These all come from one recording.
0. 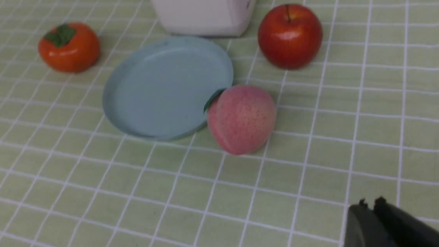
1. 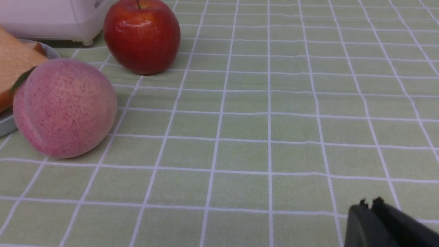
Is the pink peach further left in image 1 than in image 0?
yes

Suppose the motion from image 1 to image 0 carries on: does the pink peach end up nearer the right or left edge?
right

